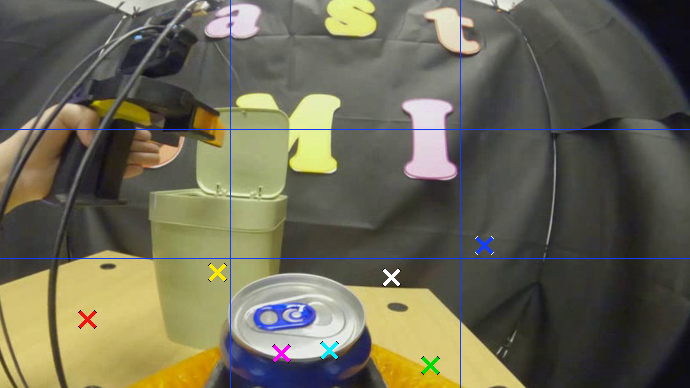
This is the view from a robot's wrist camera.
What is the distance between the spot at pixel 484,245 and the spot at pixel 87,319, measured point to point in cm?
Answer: Looks like 110.4cm.
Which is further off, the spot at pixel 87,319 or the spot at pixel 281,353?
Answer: It would be the spot at pixel 87,319.
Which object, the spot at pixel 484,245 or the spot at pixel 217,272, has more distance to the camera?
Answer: the spot at pixel 484,245
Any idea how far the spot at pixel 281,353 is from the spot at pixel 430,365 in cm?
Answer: Somewhere around 47.3cm.
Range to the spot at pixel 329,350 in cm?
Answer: Roughly 8.0cm from the viewpoint.
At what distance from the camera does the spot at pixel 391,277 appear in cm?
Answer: 85.0cm, roughly.
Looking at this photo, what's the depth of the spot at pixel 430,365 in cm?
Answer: 39.9cm from the camera.
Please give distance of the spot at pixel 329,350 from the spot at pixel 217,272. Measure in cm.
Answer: approx 34.0cm
